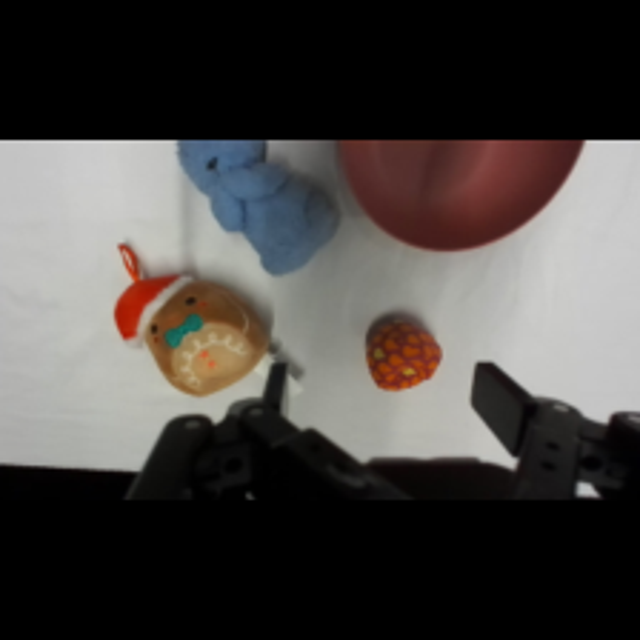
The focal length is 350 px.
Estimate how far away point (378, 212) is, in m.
0.279
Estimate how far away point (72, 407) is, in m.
0.402
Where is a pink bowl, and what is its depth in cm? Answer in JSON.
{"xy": [427, 195], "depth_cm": 31.3}
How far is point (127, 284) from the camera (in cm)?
34.9
